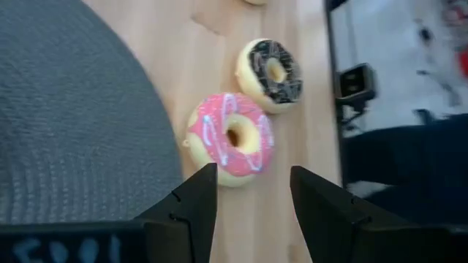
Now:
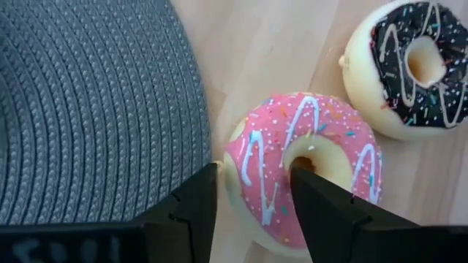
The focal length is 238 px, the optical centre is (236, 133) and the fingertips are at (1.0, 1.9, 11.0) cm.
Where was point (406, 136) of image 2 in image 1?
[275, 109]
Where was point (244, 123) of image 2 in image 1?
[196, 113]
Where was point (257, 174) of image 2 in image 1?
[212, 138]
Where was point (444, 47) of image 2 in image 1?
[283, 62]
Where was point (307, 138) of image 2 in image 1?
[232, 115]
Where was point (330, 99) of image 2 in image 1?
[238, 94]
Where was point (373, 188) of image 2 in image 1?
[269, 137]
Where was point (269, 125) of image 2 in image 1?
[211, 111]
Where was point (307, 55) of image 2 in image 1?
[215, 71]
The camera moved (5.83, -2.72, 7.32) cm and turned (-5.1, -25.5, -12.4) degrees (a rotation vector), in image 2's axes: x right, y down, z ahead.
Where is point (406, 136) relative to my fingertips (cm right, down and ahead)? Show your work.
Match in image 1: (275, 109)
Lens distortion: small
Without the rotation = (275, 109) rotated by (5.1, 25.5, 12.4) degrees = (410, 104)
Shift in y = 104 - 136 = -32 px
Pixels from centre = 104 - 133 = -29 px
Depth = (focal length · move down - pixels from centre · move ahead) / shift = (238 · (-2.72) - (-29) · 7.32) / (-32) = (-647.36 - (-212.28)) / (-32) = -435.08 / (-32) = 13.6 cm
Right of the camera ≈ 9.9 cm
Down from the camera ≈ 0.1 cm
From the fingertips = (right, down, depth) - fingertips = (9.9, 0.1, 13.6) - (1.0, 1.9, 11.0) = (8.9, -1.8, 2.6) cm
Between the fingers? no
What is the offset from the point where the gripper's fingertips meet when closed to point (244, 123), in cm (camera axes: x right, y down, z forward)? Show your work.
Match in image 1: (196, 113)
Lens distortion: small
Without the rotation = (196, 113) rotated by (5.1, 25.5, 12.4) degrees = (311, 94)
Shift in x = 311 - 244 = 67 px
Pixels from centre = 311 - 236 = 75 px
Depth = (focal length · move right - pixels from centre · move ahead) / shift = (238 · 5.83 - 75 · 7.32) / 67 = (1387.54 - 549) / 67 = 838.54 / 67 = 12.5 cm
Right of the camera = (x - centre x) · depth / focal length = (244 - 236) · 12.5 / 238 = 0.4 cm
Down from the camera = (y - centre y) · depth / focal length = (123 - 133) · 12.5 / 238 = -0.5 cm
From the fingertips = (right, down, depth) - fingertips = (0.4, -0.5, 12.5) - (1.0, 1.9, 11.0) = (-0.6, -2.4, 1.5) cm
Between the fingers? no
